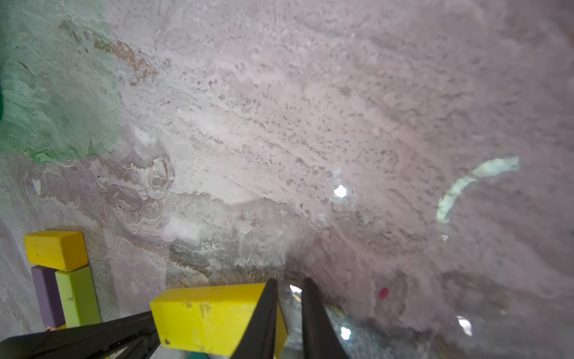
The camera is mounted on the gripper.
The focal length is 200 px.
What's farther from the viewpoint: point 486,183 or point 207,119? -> Point 207,119.
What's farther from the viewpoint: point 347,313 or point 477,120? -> Point 347,313.
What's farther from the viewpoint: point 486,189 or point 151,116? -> Point 151,116.
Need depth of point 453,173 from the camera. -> 6.9 cm.
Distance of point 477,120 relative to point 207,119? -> 11.5 cm.
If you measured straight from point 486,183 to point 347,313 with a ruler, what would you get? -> 7.1 cm.
